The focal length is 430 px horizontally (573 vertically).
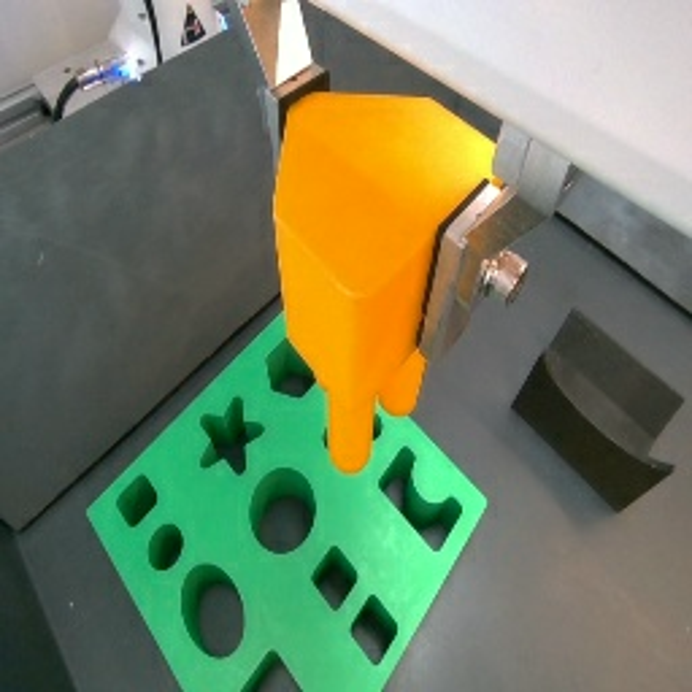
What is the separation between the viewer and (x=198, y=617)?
1.115 feet

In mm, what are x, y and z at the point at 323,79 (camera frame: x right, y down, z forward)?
(-5, -69, 144)

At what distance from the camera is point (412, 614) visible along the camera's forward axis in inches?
12.07

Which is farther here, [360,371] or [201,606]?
[201,606]

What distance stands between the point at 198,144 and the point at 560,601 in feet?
1.42

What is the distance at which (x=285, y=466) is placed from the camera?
352mm

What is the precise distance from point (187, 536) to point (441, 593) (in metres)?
0.21

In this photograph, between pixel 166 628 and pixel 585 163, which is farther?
pixel 166 628

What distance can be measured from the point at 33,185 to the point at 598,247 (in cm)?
60.4

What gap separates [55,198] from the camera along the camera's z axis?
11.85 inches

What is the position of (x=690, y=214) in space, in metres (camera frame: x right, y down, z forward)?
(0.051, -0.014, 0.060)

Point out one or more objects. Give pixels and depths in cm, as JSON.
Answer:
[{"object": "green block", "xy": [217, 514], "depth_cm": 33.3}]

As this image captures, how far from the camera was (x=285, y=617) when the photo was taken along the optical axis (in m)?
0.30

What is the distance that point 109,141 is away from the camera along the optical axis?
314mm

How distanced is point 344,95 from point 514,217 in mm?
71

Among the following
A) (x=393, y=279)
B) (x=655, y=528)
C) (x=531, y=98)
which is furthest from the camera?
(x=655, y=528)

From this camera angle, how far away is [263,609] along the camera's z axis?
0.30m

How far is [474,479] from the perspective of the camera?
404mm
